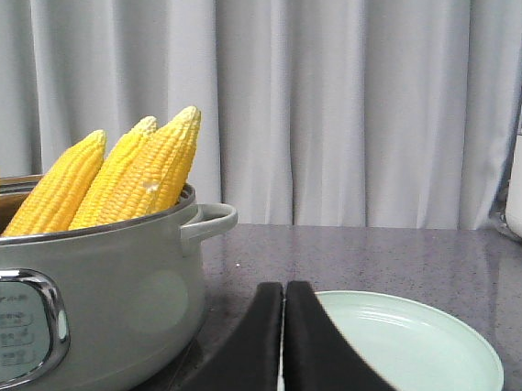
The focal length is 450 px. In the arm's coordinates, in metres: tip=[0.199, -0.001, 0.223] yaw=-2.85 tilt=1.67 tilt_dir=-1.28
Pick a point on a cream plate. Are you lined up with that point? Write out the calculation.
Cream plate: pixel (445, 367)
Going straight down, the gripper lands: below the image
Offset right in the image ~ 0.136 m
Offset up in the image ~ 0.202 m
Image right, in the arm's axes = (cos(yaw), sin(yaw)) = (cos(-2.85), sin(-2.85)) = (-0.958, -0.287)
Image up, in the arm's axes = (-sin(yaw), cos(yaw)) = (0.287, -0.958)
Move = offset right * image right + offset up * image up = 0.136 * (-0.958, -0.287) + 0.202 * (0.287, -0.958) = (-0.072, -0.233) m
New position = tip + move = (0.199, -0.001) + (-0.072, -0.233) = (0.127, -0.234) m
Distance to move = sqrt((-0.072)**2 + (-0.233)**2) = 0.244 m
Lined up (within 0.02 m)? 0.244 >= 0.02, so no
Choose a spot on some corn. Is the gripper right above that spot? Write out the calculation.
Corn: pixel (48, 211)
Going straight down, the gripper lands: below the image
Offset right in the image ~ -0.203 m
Offset up in the image ~ 0.282 m
Image right, in the arm's axes = (cos(yaw), sin(yaw)) = (cos(-2.85), sin(-2.85)) = (-0.958, -0.287)
Image up, in the arm's axes = (-sin(yaw), cos(yaw)) = (0.287, -0.958)
Move = offset right * image right + offset up * image up = -0.203 * (-0.958, -0.287) + 0.282 * (0.287, -0.958) = (0.275, -0.212) m
New position = tip + move = (0.199, -0.001) + (0.275, -0.212) = (0.474, -0.213) m
Distance to move = sqrt(0.275**2 + (-0.212)**2) = 0.347 m
Lined up (within 0.02 m)? 0.347 >= 0.02, so no
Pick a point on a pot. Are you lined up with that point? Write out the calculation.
Pot: pixel (96, 305)
Going straight down, the gripper lands: below the image
Offset right in the image ~ -0.114 m
Offset up in the image ~ 0.156 m
Image right, in the arm's axes = (cos(yaw), sin(yaw)) = (cos(-2.85), sin(-2.85)) = (-0.958, -0.287)
Image up, in the arm's axes = (-sin(yaw), cos(yaw)) = (0.287, -0.958)
Move = offset right * image right + offset up * image up = -0.114 * (-0.958, -0.287) + 0.156 * (0.287, -0.958) = (0.154, -0.117) m
New position = tip + move = (0.199, -0.001) + (0.154, -0.117) = (0.353, -0.118) m
Distance to move = sqrt(0.154**2 + (-0.117)**2) = 0.193 m
Lined up (within 0.02 m)? 0.193 >= 0.02, so no
